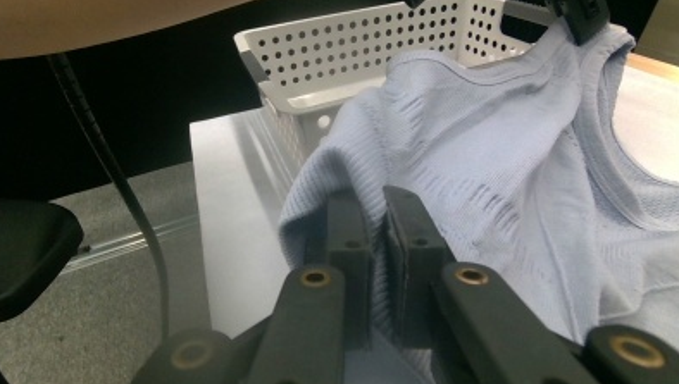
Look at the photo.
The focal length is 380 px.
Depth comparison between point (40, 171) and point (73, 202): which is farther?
point (73, 202)

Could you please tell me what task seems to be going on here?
Handling a garment with grippers

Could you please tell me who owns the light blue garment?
I'm afraid the photo can't tell me who owns it.

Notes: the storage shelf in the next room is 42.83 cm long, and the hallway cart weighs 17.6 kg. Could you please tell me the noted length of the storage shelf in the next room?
42.83 cm

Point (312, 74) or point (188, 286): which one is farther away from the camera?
point (188, 286)

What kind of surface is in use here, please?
A white tabletop standing above a grey floor.

